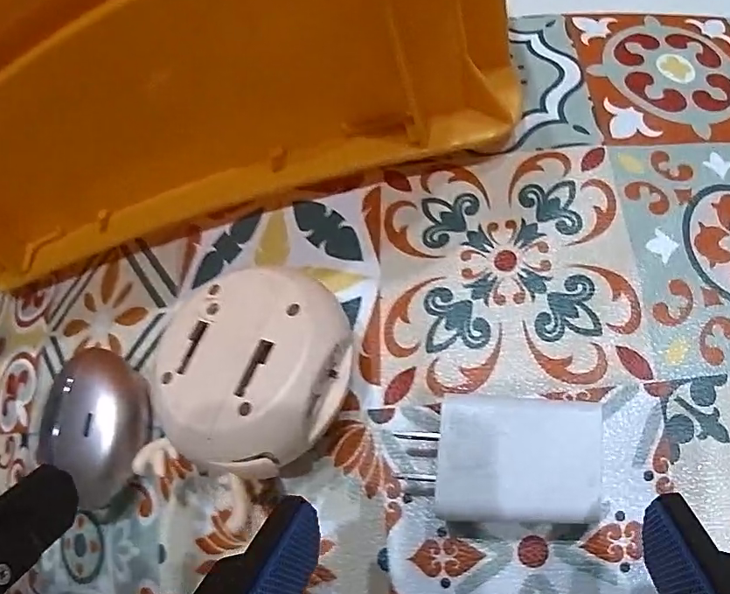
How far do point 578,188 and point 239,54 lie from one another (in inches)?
5.25

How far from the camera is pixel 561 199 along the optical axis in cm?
19.3

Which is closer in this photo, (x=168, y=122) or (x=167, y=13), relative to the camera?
(x=167, y=13)

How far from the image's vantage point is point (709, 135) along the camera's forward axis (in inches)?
7.46

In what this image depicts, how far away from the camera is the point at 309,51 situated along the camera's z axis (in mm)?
171

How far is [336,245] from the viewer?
0.698 ft

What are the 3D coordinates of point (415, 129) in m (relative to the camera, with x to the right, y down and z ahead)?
(0.017, -0.064, 0.199)

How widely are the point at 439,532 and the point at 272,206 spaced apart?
0.150 m

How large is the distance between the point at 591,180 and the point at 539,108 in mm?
46

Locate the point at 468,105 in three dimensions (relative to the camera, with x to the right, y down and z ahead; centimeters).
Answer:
(3.8, -7.6, 20.2)

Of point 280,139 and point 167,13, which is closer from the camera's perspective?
point 167,13

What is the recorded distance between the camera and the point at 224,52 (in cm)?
16.5

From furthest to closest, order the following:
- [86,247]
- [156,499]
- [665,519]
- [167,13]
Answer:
1. [86,247]
2. [156,499]
3. [167,13]
4. [665,519]

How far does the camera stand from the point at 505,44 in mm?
196

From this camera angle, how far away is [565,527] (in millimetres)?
144

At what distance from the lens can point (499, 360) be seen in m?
0.173

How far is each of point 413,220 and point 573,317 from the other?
0.072m

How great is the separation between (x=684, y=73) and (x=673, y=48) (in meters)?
0.021

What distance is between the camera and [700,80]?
204 millimetres

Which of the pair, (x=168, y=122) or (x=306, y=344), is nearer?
(x=306, y=344)

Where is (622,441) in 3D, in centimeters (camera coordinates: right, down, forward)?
(7.9, 4.4, 15.0)

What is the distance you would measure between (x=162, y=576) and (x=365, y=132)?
0.188 metres

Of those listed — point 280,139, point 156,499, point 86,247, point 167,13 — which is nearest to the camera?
point 167,13
